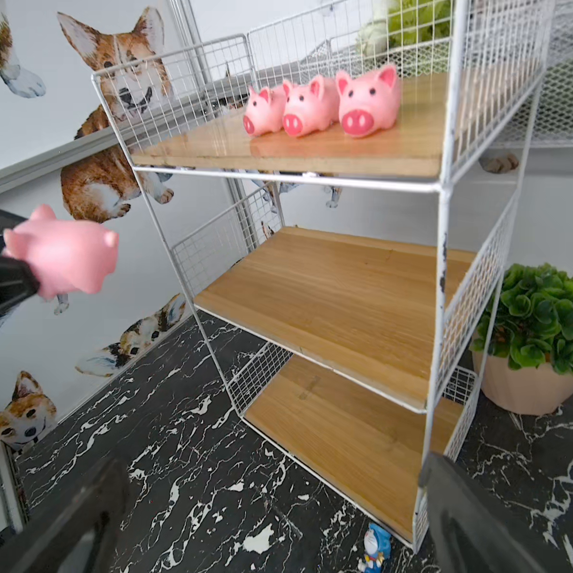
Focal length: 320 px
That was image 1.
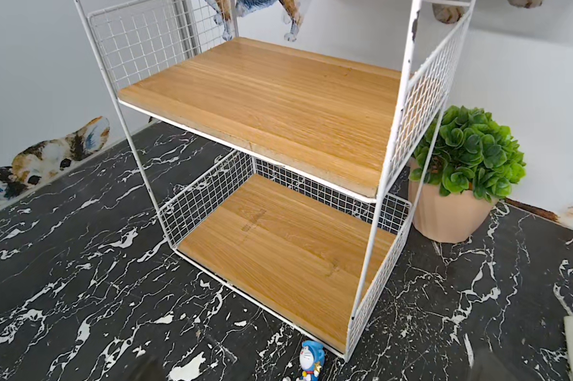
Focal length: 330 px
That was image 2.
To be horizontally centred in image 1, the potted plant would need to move left.
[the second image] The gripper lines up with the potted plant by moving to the right.
